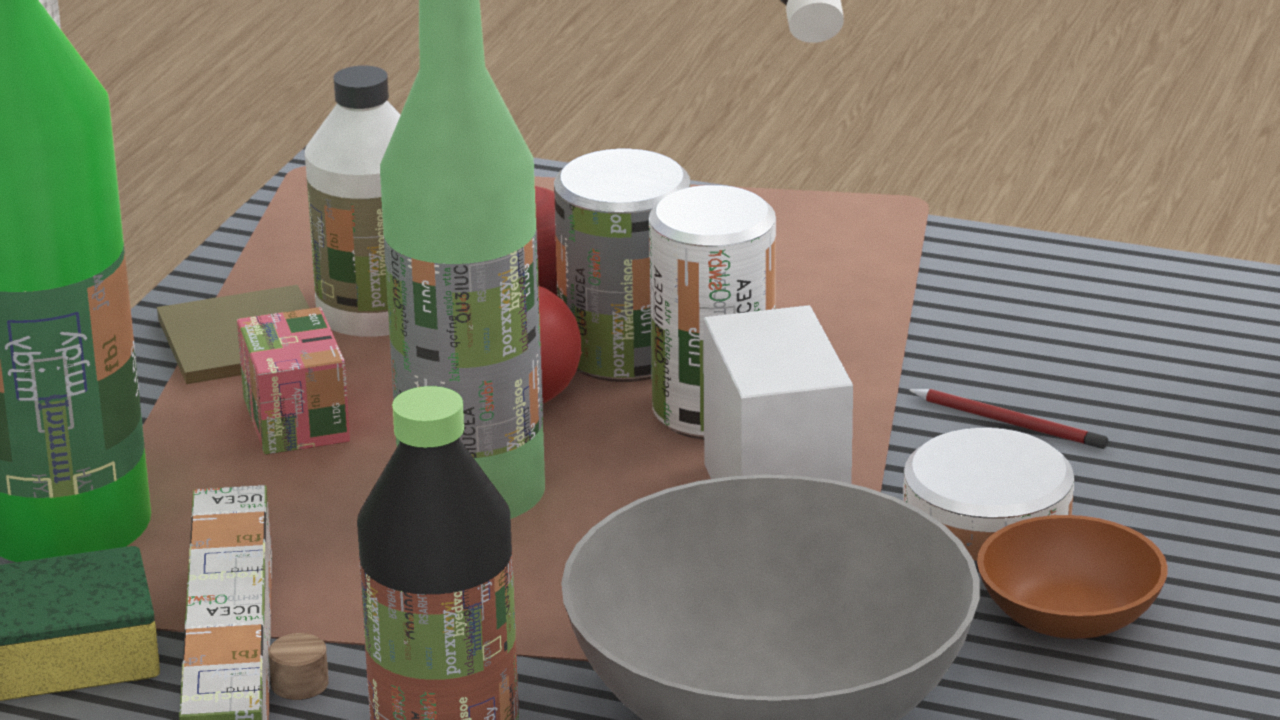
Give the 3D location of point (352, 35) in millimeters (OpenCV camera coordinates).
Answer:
(-331, -373, 3776)

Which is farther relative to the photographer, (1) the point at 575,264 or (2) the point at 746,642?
(1) the point at 575,264

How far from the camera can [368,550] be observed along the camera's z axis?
4.652 ft

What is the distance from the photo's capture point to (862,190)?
11.137ft

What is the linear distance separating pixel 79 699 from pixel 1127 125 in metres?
2.17

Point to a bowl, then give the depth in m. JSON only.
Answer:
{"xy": [770, 601], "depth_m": 1.577}

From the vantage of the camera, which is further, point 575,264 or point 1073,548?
point 575,264

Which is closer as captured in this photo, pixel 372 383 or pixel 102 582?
pixel 102 582

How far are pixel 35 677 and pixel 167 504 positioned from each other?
179 mm

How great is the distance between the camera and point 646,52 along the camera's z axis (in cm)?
371.9

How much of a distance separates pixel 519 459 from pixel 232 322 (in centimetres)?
26.4

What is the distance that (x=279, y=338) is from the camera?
1.75 meters

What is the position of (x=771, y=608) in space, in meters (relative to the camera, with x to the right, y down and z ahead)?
(0.063, 0.119, 1.575)

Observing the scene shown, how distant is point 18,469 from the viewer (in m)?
1.62

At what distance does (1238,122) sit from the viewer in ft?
11.57

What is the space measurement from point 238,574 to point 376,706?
13.5 centimetres

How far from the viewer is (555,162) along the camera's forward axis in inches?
80.91

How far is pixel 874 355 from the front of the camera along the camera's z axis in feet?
5.99
